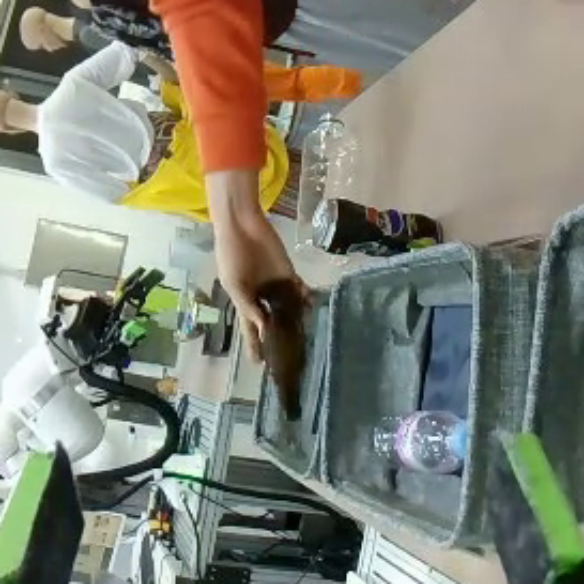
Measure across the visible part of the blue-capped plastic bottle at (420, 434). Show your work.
Physical span ≈ 5.3 cm
Opposite edges: (420, 411), (420, 471)
Span in pixels = 471 - 411 = 60 px
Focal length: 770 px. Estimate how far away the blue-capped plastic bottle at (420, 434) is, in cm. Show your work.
Distance = focal length · physical span / span in pixels = 770 · 5.3 / 60 = 68.0 cm
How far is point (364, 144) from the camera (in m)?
1.116
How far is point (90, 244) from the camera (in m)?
5.543
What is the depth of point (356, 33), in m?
2.216
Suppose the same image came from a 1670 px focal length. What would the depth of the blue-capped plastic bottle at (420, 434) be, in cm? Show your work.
Distance = focal length · physical span / span in pixels = 1670 · 5.3 / 60 = 147.5 cm
